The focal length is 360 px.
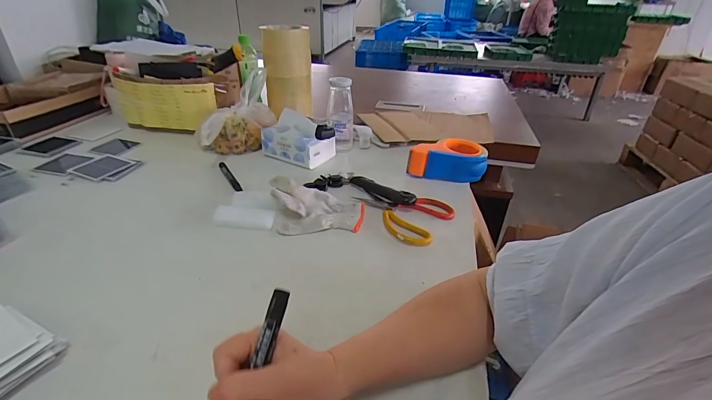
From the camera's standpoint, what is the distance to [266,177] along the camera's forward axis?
2.366ft

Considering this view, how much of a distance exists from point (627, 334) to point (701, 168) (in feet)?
7.95

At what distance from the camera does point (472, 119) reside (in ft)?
3.59

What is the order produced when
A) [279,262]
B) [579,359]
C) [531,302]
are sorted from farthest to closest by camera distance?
[279,262] > [531,302] > [579,359]

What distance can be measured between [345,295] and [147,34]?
1390mm

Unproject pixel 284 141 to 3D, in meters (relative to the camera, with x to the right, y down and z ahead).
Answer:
(-0.150, -0.124, 0.765)

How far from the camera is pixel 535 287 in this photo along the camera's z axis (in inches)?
12.49

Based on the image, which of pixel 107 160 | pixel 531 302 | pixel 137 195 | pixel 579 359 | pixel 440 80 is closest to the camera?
pixel 579 359

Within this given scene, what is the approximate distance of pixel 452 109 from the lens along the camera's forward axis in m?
1.17

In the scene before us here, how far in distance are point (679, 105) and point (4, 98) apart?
311.8cm

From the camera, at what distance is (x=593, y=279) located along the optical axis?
10.72 inches

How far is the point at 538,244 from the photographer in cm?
35.2

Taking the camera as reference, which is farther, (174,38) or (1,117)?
(174,38)

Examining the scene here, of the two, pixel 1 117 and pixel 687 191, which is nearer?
pixel 687 191

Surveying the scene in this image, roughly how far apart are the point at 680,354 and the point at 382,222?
17.38 inches

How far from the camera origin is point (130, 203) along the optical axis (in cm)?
66.5

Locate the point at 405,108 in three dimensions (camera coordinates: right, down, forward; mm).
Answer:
(161, -298, 1179)

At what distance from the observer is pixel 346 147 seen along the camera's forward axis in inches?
34.71

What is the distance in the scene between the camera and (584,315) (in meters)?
0.27

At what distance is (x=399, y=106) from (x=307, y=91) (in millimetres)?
409

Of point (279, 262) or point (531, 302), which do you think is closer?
point (531, 302)

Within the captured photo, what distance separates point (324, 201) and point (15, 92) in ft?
3.02

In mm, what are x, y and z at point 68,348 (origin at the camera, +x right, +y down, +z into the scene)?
(-313, 162, 395)
